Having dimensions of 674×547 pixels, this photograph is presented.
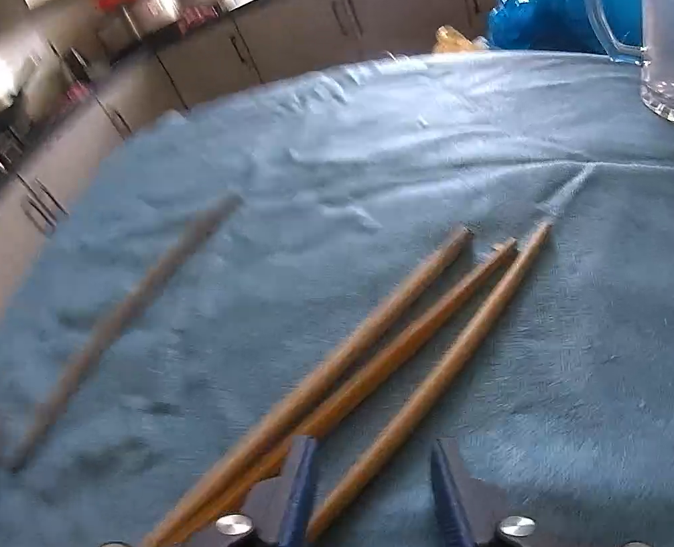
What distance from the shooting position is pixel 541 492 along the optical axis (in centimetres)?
10.2

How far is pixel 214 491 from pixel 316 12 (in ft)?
4.494

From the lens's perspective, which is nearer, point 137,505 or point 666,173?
point 137,505

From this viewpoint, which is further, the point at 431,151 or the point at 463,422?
the point at 431,151

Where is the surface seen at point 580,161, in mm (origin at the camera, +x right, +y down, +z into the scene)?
(136, -70, 200)

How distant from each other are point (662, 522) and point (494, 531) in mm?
73

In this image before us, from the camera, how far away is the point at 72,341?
238mm

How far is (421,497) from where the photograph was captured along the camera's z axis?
11.5cm

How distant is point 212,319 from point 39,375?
158 mm

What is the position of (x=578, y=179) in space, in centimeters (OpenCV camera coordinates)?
(12.7, -5.6, 19.0)

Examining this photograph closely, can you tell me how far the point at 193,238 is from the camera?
10.13 inches

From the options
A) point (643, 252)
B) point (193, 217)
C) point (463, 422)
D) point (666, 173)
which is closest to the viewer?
point (463, 422)

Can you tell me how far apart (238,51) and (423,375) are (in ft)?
4.815

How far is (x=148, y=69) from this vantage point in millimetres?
1285

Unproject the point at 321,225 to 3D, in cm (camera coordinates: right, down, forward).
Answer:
(-0.9, -2.6, 22.4)

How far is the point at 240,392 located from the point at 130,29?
1.602 meters

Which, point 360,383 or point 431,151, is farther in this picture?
point 431,151

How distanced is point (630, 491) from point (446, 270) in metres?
0.116

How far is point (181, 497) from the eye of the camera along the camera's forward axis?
0.458ft

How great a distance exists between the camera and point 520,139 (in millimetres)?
228

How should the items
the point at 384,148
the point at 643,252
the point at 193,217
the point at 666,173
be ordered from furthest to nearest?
the point at 193,217 > the point at 384,148 > the point at 666,173 > the point at 643,252

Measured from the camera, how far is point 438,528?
10.6 centimetres

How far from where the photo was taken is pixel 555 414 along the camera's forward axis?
0.118 metres
